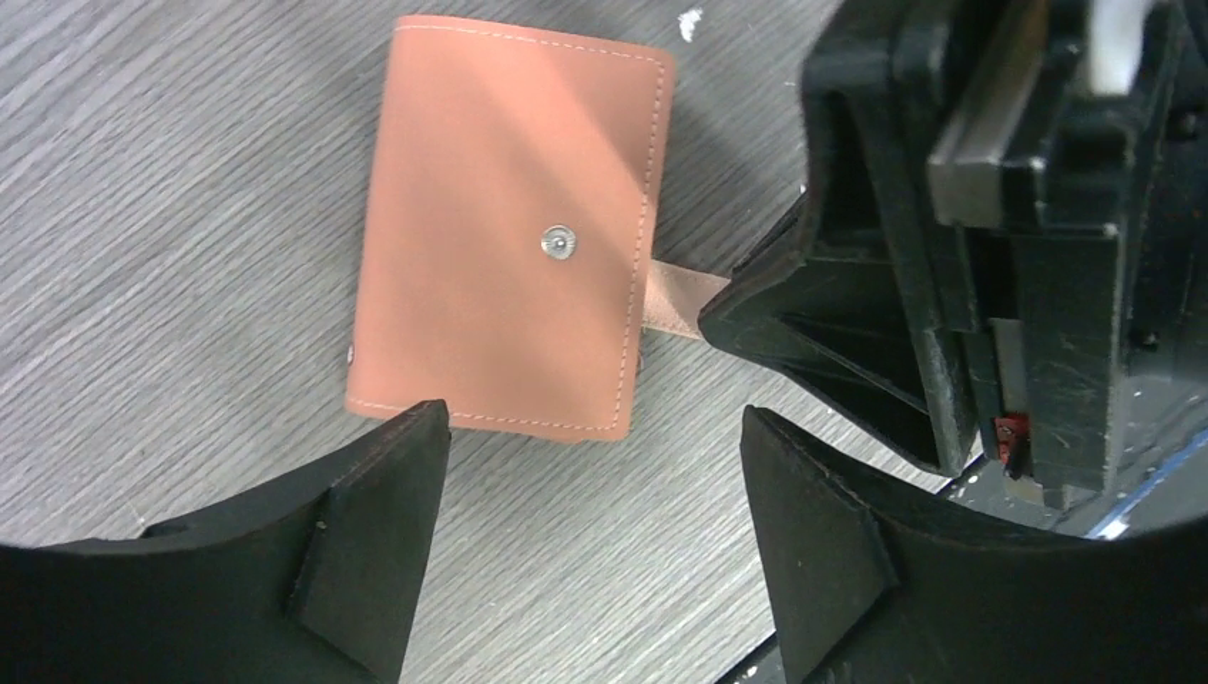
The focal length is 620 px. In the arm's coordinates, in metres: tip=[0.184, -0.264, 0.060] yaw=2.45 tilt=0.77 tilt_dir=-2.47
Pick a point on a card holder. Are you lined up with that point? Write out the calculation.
Card holder: pixel (517, 156)
Where the gripper would land if lowered straight down: (578, 403)
Offset right in the image ≈ -0.015 m
Offset up in the image ≈ 0.065 m
Image right, in the arm's axes = (cos(yaw), sin(yaw)) = (cos(2.45), sin(2.45)) = (-0.770, 0.638)
Image up, in the arm's axes = (-sin(yaw), cos(yaw)) = (-0.638, -0.770)
Move = offset right × image right + offset up × image up = -0.015 × (-0.770, 0.638) + 0.065 × (-0.638, -0.770) = (-0.030, -0.060) m
Goal = tip + move = (0.184, -0.264) + (-0.030, -0.060) = (0.154, -0.324) m
Distance to move = √((-0.030)² + (-0.060)²) = 0.067 m
Lined up (within 0.02 m)? 0.067 ≥ 0.02, so no
